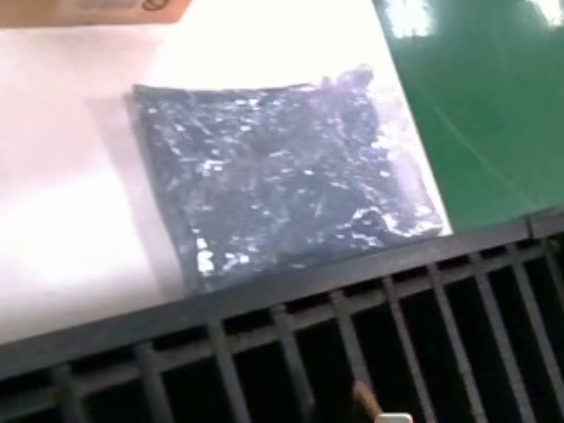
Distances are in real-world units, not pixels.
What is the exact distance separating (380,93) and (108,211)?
10.76 inches

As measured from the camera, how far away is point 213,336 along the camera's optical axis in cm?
35.5

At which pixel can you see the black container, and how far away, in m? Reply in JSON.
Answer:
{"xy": [230, 404], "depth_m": 0.350}

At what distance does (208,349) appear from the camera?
35.4 centimetres

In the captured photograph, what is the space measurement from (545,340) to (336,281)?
0.18 metres

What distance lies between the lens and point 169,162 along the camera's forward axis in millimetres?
501

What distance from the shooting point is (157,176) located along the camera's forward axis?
19.68 inches

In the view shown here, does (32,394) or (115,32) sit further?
(115,32)

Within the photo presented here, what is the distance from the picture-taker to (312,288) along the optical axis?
1.254 ft

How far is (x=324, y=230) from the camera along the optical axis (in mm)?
528

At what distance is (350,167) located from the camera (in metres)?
0.56

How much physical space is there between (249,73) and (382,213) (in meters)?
0.16

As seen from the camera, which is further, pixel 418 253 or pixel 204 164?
pixel 204 164

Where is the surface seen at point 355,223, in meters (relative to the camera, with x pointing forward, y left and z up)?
(0.541, -0.059, -0.010)

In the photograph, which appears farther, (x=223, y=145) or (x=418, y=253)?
(x=223, y=145)

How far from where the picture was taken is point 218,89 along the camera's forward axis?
55.2 cm

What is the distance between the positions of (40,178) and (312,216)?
0.19 meters

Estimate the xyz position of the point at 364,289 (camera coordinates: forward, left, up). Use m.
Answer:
(0.410, -0.050, -0.048)
